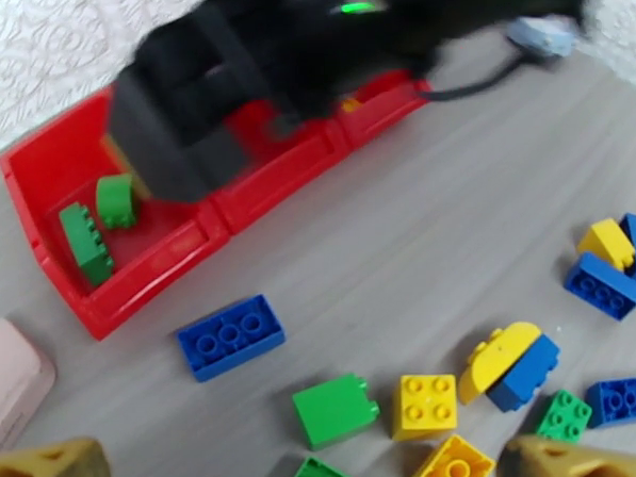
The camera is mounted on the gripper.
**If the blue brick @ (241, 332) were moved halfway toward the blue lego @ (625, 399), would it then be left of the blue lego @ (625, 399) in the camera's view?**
yes

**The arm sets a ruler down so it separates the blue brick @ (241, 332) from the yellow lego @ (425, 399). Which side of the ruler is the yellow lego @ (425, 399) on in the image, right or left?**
right

